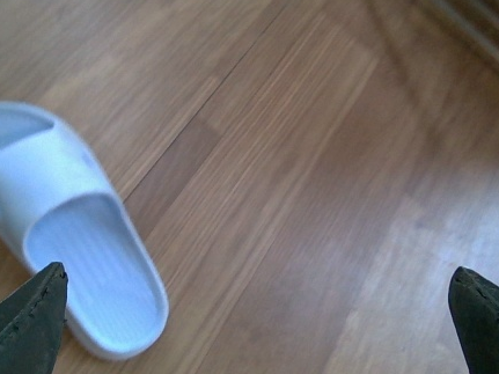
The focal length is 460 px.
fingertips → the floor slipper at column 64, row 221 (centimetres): 31.8
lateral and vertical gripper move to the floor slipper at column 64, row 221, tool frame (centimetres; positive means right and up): -14.0, -15.7
